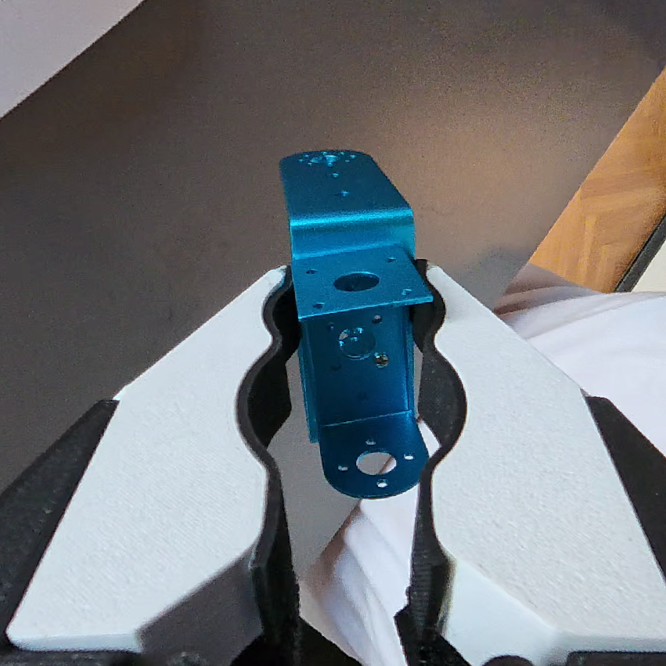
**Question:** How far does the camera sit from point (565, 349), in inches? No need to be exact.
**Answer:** It's 15 inches away.

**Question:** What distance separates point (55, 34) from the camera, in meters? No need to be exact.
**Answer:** The depth is 0.20 meters.

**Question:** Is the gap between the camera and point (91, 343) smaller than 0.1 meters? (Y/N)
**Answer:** N

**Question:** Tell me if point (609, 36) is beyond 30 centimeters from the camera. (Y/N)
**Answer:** Y

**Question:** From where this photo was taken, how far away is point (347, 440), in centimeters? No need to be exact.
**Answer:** Roughly 14 centimeters from the viewpoint.

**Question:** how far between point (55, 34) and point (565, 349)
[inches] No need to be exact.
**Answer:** It comes to 12 inches.

